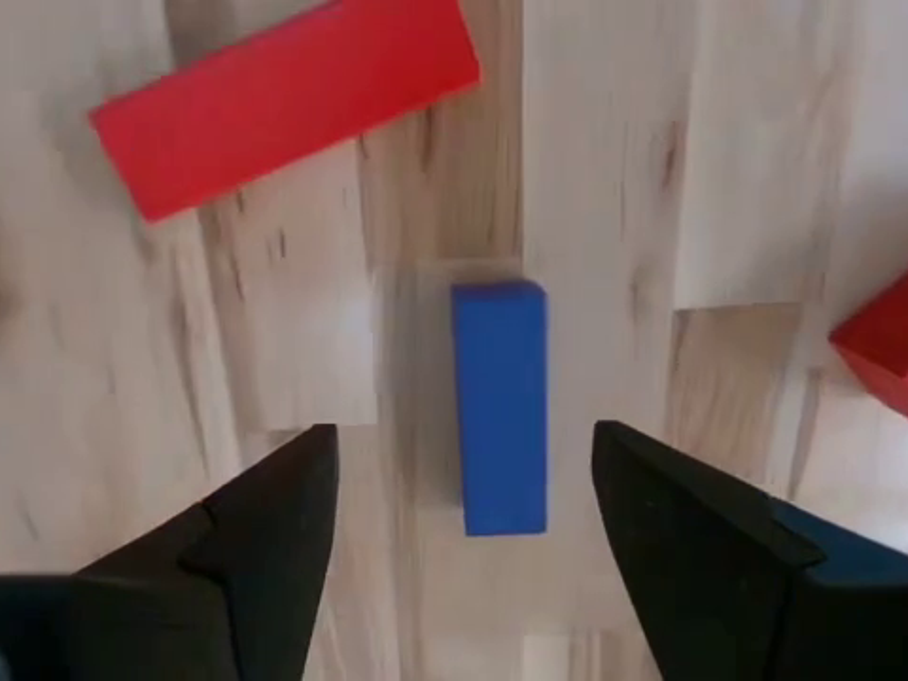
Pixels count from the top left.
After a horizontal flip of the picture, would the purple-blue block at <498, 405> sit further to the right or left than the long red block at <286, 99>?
left
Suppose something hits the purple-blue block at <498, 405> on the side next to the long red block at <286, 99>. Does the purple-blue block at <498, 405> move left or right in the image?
right
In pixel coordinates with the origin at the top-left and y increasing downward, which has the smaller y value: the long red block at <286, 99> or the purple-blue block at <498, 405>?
the long red block
